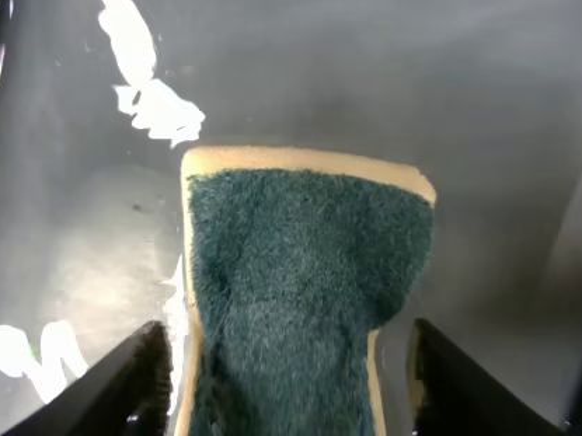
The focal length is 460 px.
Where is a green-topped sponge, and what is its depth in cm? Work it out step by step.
Position in the image: (303, 281)
Edge pixels: (186, 289), (407, 296)
Span in the image = √((407 - 186)² + (296 - 289)²) = 221 px
True span ≈ 4.3 cm
Depth = focal length × true span / span in the image = 460 × 4.3 / 221 = 9.0 cm
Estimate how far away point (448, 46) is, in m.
0.11
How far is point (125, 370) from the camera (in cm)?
7.3
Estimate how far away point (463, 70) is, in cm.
11.0
